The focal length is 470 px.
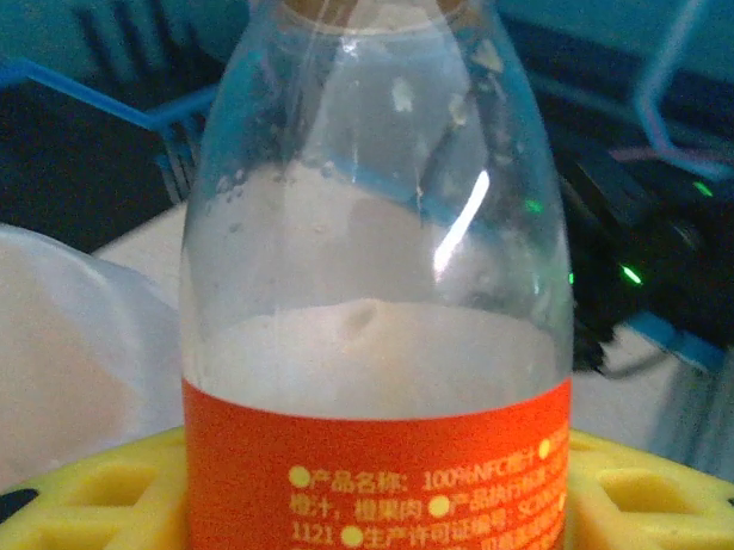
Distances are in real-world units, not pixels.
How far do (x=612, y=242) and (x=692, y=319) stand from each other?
0.36 meters

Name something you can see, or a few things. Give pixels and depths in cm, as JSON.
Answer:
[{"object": "orange-labelled bottle", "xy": [374, 347], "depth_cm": 5.6}]

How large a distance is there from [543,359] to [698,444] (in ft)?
1.89

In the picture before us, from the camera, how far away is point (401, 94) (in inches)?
2.49

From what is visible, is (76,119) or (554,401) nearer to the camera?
(554,401)

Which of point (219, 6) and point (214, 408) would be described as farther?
point (219, 6)

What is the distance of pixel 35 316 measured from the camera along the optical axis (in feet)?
0.87

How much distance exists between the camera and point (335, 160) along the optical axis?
0.205ft

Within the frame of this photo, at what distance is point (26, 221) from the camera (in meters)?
0.56

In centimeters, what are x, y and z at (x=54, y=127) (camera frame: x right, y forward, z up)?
(-36.2, 53.6, 17.2)

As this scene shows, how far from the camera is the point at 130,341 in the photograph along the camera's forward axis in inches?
8.29

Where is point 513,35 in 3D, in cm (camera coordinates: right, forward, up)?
(17.4, 54.5, 28.5)

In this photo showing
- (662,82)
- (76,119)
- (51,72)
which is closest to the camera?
(662,82)

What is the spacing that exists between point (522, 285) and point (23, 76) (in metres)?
0.61

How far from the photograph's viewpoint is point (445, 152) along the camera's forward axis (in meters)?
0.06

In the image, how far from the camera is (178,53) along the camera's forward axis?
609 millimetres

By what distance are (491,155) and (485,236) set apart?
0.040ft

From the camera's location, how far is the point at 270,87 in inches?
2.64
